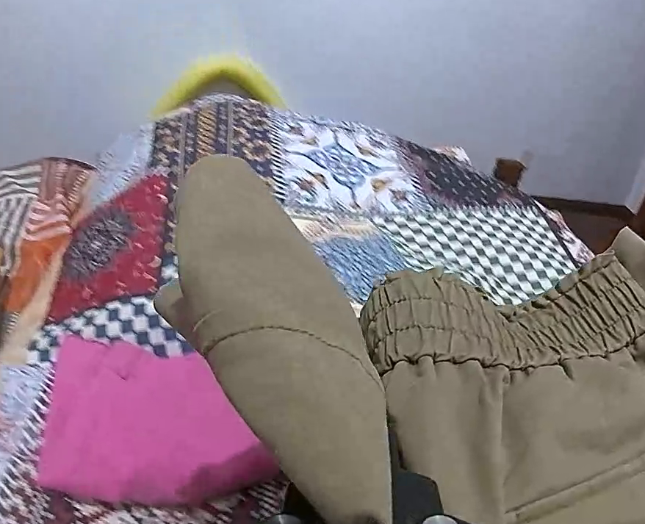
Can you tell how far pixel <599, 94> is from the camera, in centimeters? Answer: Approximately 165.4 centimeters.
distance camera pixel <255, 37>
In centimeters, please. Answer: Approximately 126.8 centimeters.
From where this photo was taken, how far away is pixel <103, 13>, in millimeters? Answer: Approximately 1082 millimeters.
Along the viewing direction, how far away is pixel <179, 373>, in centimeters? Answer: Approximately 38.0 centimeters.
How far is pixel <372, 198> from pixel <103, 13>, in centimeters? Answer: Approximately 108.8 centimeters.
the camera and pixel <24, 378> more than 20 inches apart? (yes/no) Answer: No.
